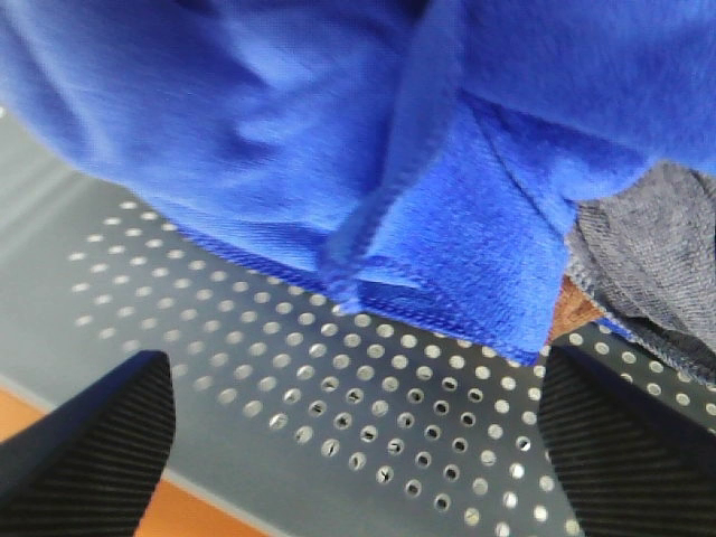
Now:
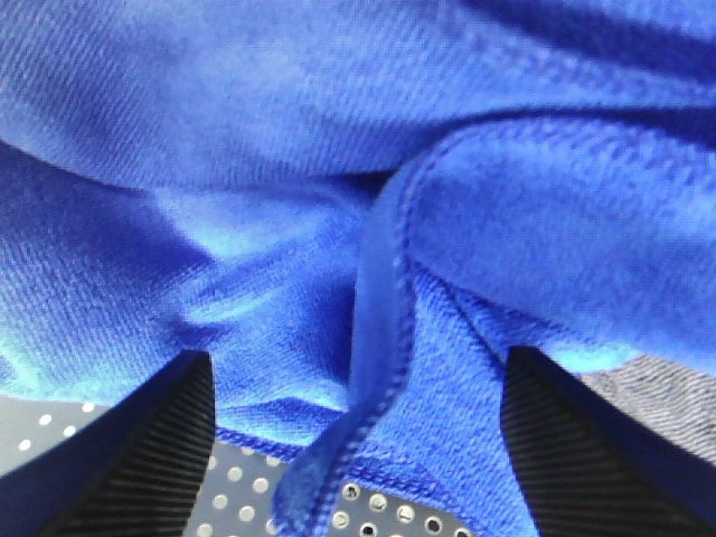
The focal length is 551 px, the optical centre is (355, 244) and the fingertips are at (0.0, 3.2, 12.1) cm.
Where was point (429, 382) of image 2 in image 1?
[447, 203]
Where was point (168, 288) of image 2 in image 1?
[228, 97]
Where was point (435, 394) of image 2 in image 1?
[452, 214]
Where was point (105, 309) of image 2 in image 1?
[177, 99]
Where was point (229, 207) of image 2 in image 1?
[288, 26]
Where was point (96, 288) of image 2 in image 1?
[170, 78]
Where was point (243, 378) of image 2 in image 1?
[281, 197]
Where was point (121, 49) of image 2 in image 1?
out of view
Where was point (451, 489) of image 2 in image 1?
[456, 297]
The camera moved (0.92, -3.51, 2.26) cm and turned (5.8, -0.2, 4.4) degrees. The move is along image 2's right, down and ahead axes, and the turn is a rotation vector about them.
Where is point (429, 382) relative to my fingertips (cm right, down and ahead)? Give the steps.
In image 1: (447, 203)
Lens distortion: small
With the camera's turn undone = (447, 203) rotated by (-5.8, 0.2, -4.4) degrees = (447, 252)
Shift in y = 252 - 382 = -130 px
Pixels from centre = 252 - 244 = 8 px
Depth = (focal length * move down - pixels from centre * move ahead) / shift = (551 * (-3.51) - 8 * 2.26) / (-130) = (-1934.01 - 18.08) / (-130) = -1952.09 / (-130) = 15.0 cm
Right of the camera = (x - centre x) * depth / focal length = (429 - 355) * 15.0 / 551 = 2.0 cm
Down from the camera = (y - centre y) * depth / focal length = (382 - 244) * 15.0 / 551 = 3.8 cm
From the fingertips = (right, down, depth) - fingertips = (2.0, 3.8, 15.0) - (0.0, 3.2, 12.1) = (2.0, 0.6, 2.9) cm
Between the fingers? no
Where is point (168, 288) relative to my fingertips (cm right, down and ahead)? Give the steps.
In image 1: (228, 97)
Lens distortion: small
With the camera's turn undone = (228, 97) rotated by (-5.8, 0.2, -4.4) degrees = (224, 165)
Shift in y = 165 - 288 = -123 px
Pixels from centre = 165 - 244 = -79 px
Depth = (focal length * move down - pixels from centre * move ahead) / shift = (551 * (-3.51) - (-79) * 2.26) / (-123) = (-1934.01 - (-178.54)) / (-123) = -1755.47 / (-123) = 14.3 cm
Right of the camera = (x - centre x) * depth / focal length = (168 - 355) * 14.3 / 551 = -4.9 cm
Down from the camera = (y - centre y) * depth / focal length = (288 - 244) * 14.3 / 551 = 1.1 cm
From the fingertips = (right, down, depth) - fingertips = (-4.9, 1.1, 14.3) - (0.0, 3.2, 12.1) = (-4.9, -2.1, 2.2) cm
Between the fingers? no
